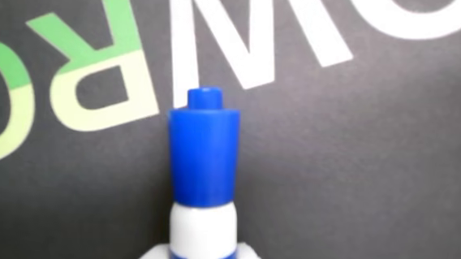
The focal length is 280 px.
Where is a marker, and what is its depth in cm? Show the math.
Position in the image: (204, 128)
Edge pixels: (174, 201), (232, 201)
Size in pixels = 232 - 174 = 58 px
True size: about 1.3 cm
Distance from the camera = focal length * true size / size in pixels = 280 * 1.3 / 58 = 6.3 cm
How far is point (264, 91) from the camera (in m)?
0.078
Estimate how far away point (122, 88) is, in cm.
8.3
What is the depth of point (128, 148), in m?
0.084
